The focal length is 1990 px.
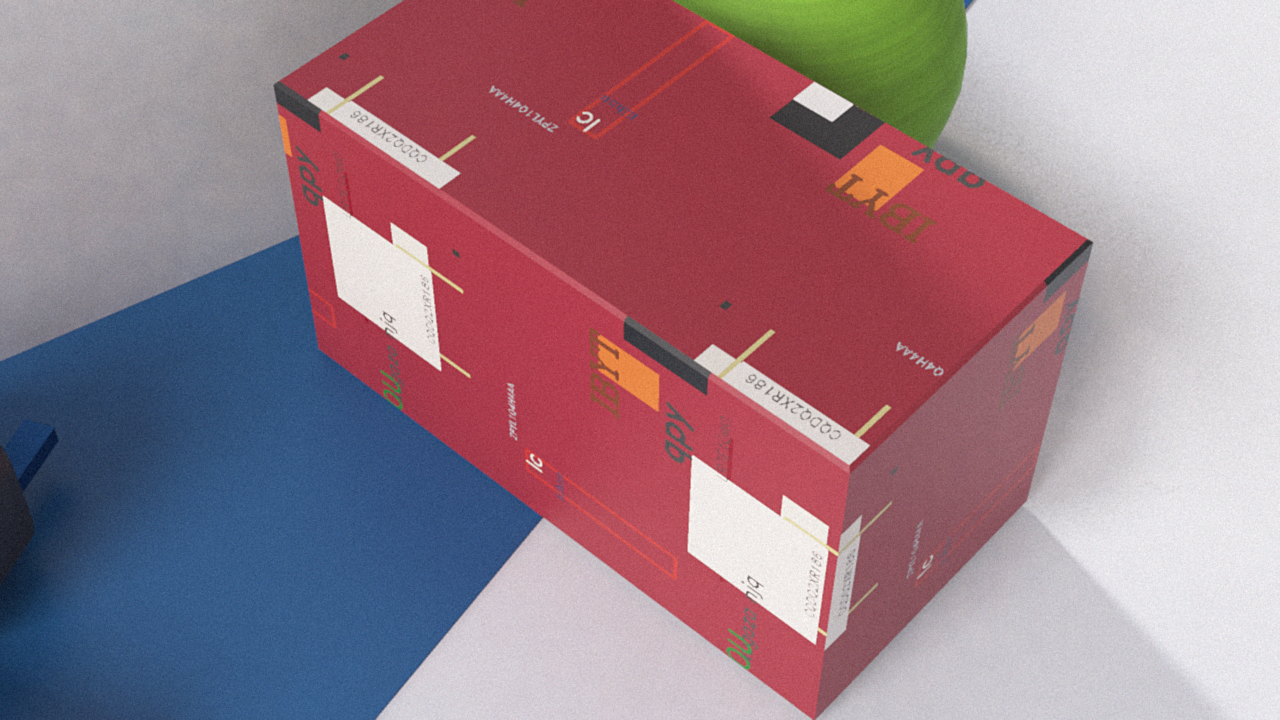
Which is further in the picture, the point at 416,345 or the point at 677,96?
the point at 416,345

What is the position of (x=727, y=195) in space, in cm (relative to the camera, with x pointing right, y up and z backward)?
(1.5, 2.7, -33.3)

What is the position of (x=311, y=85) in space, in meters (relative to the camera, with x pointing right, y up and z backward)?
(-0.058, 0.048, -0.350)

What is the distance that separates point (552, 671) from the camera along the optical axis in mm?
357

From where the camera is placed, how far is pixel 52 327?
0.405 metres

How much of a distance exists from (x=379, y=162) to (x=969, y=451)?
111mm

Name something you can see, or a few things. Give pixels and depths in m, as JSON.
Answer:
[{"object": "box", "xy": [684, 309], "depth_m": 0.316}]

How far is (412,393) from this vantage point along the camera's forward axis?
386mm

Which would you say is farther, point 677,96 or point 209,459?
point 209,459

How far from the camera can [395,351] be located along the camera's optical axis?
0.380 m

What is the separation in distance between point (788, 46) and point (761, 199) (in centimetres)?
5.8

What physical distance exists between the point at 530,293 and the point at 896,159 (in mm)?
66

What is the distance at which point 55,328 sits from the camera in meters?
0.405

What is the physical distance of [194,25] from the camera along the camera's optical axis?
374 mm

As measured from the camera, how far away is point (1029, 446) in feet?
1.189

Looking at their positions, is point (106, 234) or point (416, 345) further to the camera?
point (106, 234)

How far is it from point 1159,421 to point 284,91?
182mm

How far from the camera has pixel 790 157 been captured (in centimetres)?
33.9
